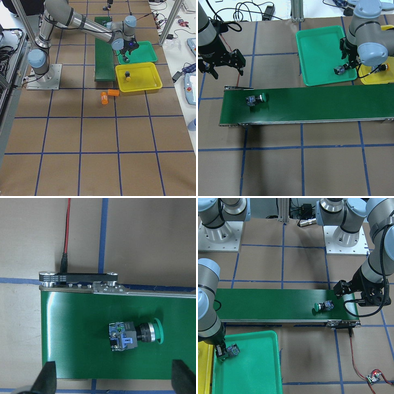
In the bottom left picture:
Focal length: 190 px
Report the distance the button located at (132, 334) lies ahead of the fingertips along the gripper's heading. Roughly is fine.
0.12 m.

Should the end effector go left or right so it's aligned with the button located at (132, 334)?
Right.

